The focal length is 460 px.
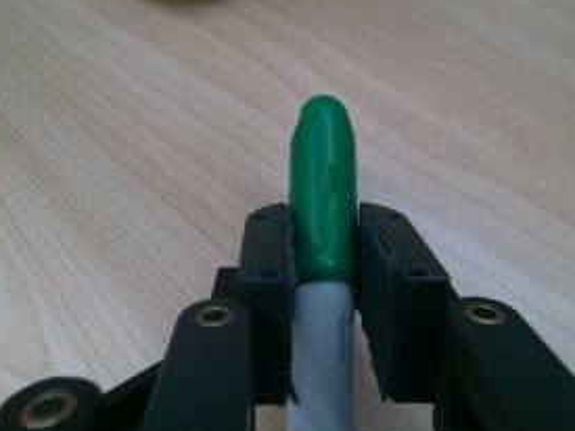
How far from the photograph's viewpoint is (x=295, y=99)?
15.9cm

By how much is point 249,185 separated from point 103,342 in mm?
61

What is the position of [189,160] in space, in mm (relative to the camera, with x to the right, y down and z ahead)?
(-32, -18, 148)

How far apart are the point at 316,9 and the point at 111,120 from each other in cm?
9.1

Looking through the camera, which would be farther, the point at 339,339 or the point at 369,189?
the point at 369,189

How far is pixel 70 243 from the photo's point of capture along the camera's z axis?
0.444 ft

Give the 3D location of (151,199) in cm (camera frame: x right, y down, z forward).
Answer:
(-4.2, -0.5, 14.2)

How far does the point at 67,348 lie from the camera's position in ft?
0.399

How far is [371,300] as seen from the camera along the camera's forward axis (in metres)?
0.085

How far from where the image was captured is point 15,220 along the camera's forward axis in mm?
139

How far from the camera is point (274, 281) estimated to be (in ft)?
0.234

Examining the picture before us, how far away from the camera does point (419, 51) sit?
0.168m

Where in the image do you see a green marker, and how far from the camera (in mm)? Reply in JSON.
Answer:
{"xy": [323, 183], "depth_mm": 97}

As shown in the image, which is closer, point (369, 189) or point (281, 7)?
point (369, 189)

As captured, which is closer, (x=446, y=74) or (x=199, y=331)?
(x=199, y=331)

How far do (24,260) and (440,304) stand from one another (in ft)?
0.390

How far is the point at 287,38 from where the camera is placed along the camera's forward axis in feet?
0.566

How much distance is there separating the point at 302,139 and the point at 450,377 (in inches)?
2.36
